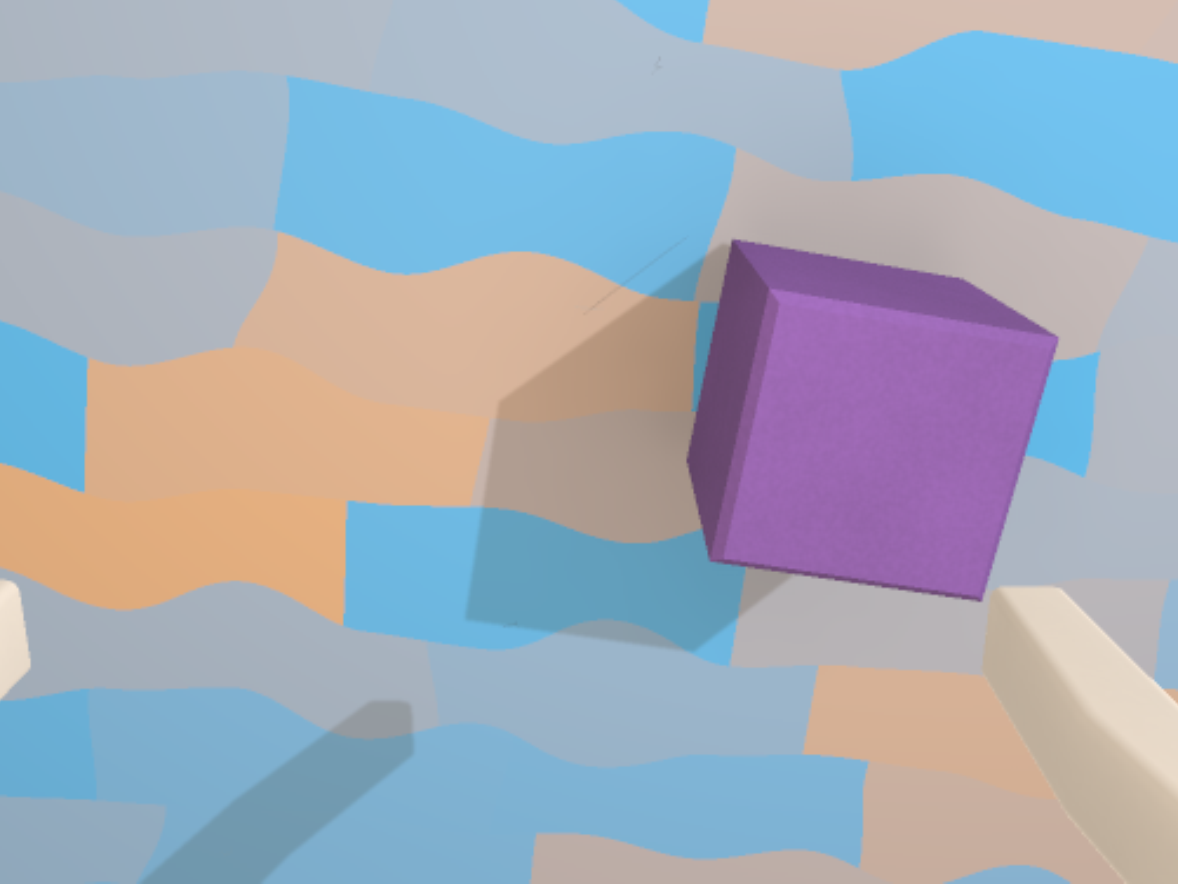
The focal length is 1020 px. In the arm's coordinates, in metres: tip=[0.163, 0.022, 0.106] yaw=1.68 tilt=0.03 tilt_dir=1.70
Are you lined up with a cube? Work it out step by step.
Cube: pixel (861, 422)
Going straight down, the gripper lands at: (543, 391)
Offset right in the image ~ 0.041 m
Offset up in the image ~ 0.008 m, ignoring height (the point only appears below the landing spot because of the viewpoint)
Image right, in the arm's axes = (cos(yaw), sin(yaw)) = (cos(1.68), sin(1.68)) = (-0.109, 0.994)
Image up, in the arm's axes = (-sin(yaw), cos(yaw)) = (-0.994, -0.109)
Move = offset right * image right + offset up * image up = 0.041 * (-0.109, 0.994) + 0.008 * (-0.994, -0.109) = (-0.012, 0.040) m
New position = tip + move = (0.163, 0.022) + (-0.012, 0.040) = (0.151, 0.062) m
Distance to move = sqrt((-0.012)**2 + 0.040**2) = 0.042 m
Lined up (within 0.02 m)? 0.042 >= 0.02, so no
